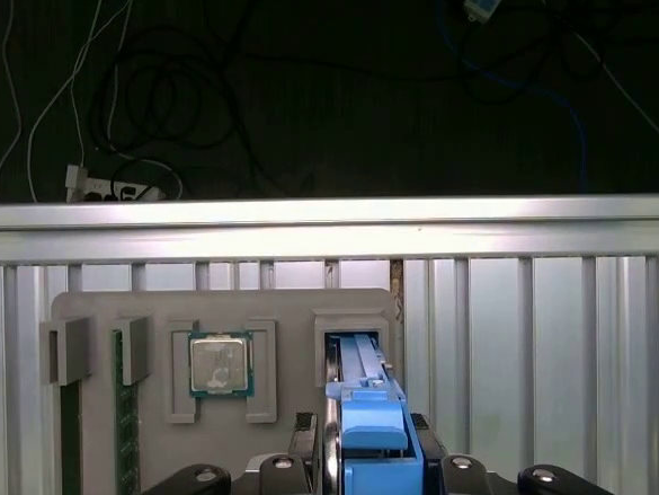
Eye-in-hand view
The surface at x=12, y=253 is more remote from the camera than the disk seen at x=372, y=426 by 16.2 centimeters.
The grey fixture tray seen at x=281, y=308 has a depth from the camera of 26.6 centimeters.
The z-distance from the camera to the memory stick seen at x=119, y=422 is 24.2 centimeters.
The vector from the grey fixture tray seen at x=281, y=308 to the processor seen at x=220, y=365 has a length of 4.8 centimeters.
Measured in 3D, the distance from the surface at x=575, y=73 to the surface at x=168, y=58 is 102.6 centimeters.
